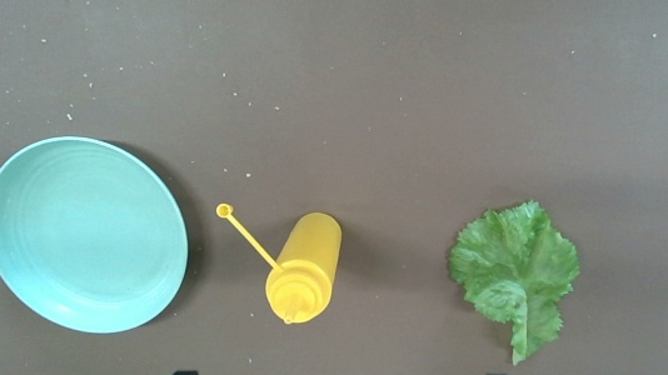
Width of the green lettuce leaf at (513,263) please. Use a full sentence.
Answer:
The green lettuce leaf at (513,263) has a width of 11.0cm.
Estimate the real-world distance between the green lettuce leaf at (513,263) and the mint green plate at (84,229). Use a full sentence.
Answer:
In the real scene, the green lettuce leaf at (513,263) and the mint green plate at (84,229) are separated by 43.1cm, point to point.
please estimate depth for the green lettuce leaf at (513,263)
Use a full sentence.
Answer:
From where the picture was taken, the green lettuce leaf at (513,263) is about 47.4cm away.
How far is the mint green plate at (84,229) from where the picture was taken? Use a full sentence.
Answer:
The range from the camera to the mint green plate at (84,229) is 48.6cm.
